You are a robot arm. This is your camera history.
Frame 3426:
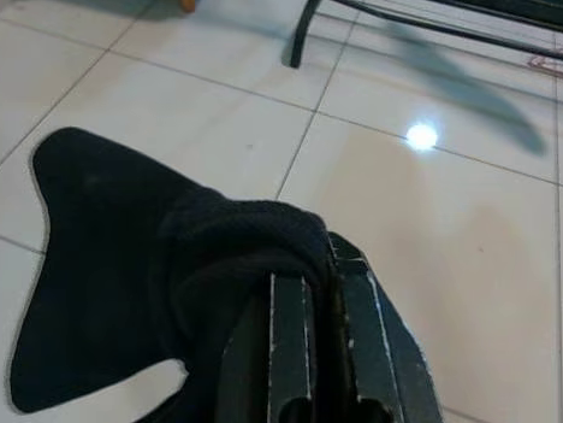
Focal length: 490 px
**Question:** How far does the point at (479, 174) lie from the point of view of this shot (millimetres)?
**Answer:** 1072 millimeters

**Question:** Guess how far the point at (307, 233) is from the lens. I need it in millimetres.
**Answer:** 89 millimeters

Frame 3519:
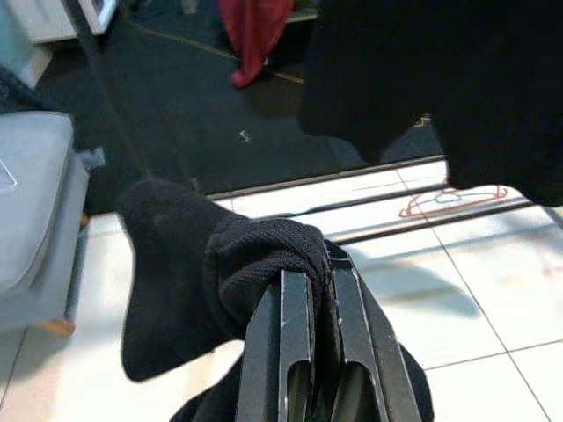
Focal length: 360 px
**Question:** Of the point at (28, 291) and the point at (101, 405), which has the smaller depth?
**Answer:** The point at (28, 291)

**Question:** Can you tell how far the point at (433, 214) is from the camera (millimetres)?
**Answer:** 1054 millimeters

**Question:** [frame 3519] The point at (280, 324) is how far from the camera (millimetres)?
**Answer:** 67 millimeters

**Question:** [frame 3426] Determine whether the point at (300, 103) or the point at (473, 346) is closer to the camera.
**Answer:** The point at (473, 346)

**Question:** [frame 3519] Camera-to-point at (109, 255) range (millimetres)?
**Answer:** 998 millimeters

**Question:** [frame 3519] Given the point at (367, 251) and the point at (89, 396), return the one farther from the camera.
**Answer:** The point at (367, 251)

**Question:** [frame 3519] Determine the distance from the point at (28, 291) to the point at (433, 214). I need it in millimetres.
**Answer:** 998 millimeters

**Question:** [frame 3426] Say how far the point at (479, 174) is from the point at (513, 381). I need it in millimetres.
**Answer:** 438 millimeters

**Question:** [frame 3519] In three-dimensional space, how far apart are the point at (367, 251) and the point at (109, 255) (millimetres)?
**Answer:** 712 millimeters

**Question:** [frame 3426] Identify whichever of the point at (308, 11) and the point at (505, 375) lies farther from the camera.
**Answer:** The point at (308, 11)

